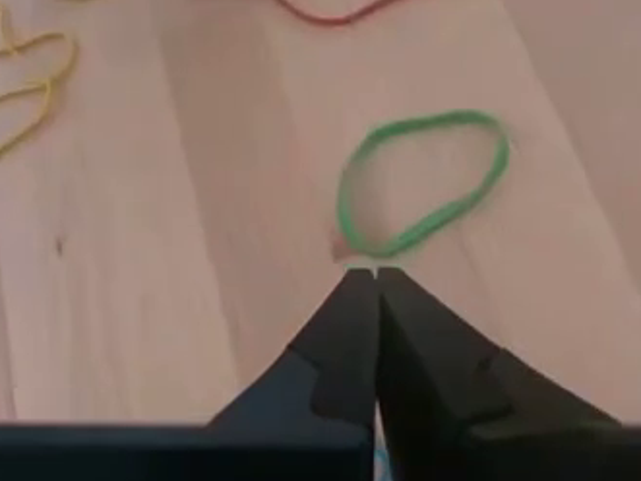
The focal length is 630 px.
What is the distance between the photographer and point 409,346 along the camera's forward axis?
0.08 metres

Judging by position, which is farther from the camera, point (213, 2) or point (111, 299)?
point (213, 2)

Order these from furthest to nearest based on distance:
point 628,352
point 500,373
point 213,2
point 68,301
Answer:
point 213,2, point 68,301, point 628,352, point 500,373

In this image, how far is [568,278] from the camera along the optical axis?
212 mm

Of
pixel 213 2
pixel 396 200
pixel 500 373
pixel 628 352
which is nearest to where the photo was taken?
pixel 500 373

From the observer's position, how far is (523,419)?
0.202 ft

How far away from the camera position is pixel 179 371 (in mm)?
235

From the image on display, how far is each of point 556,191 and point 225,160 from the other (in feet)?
0.41

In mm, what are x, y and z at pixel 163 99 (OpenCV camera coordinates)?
(-68, -61, 267)

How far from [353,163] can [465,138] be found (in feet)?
0.14

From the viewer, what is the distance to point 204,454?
0.113ft

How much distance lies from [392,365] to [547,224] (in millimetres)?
146

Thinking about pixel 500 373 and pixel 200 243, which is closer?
pixel 500 373

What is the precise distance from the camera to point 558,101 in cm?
22.7

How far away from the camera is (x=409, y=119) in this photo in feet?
0.78

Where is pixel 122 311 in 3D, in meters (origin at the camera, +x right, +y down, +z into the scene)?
(-0.077, 0.027, 0.246)

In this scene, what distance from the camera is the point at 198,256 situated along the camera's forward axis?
24.5cm

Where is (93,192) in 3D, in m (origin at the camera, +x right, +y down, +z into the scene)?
(-0.096, -0.020, 0.263)

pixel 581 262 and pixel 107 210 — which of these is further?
pixel 107 210

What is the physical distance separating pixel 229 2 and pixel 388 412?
22.6cm

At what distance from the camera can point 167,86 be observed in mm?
268

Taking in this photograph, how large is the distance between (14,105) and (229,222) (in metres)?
0.13
